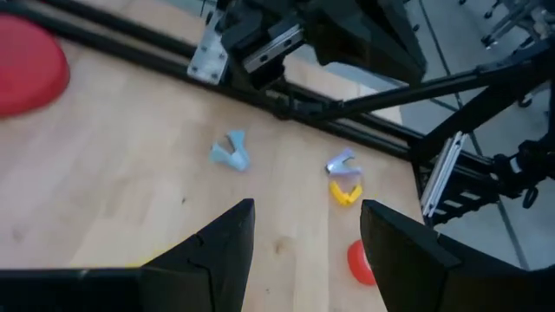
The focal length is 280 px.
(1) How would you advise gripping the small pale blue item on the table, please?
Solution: Gently, from above, across its narrow part
(2) How far into the scene is the point at (347, 196), counting from the camera, in cm? Roughly is fine.
Solution: 42 cm.
(3) Check whether the spot at (176, 16) lies at a greater depth than the point at (359, 262). (Y/N)
Solution: Y.
(4) depth of the pale blue staple remover at (231, 152)
Report lengths in cm. Roughly is fine.
Solution: 40 cm.
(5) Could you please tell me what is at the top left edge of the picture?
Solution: A rounded red object, partly cut off
(6) distance camera the spot at (324, 201)
Report lengths in cm. Roughly is fine.
Solution: 42 cm.
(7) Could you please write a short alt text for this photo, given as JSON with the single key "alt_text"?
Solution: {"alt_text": "A robot's view of a pale wooden tabletop with a few small colourful items, and black gripper fingers in the foreground"}
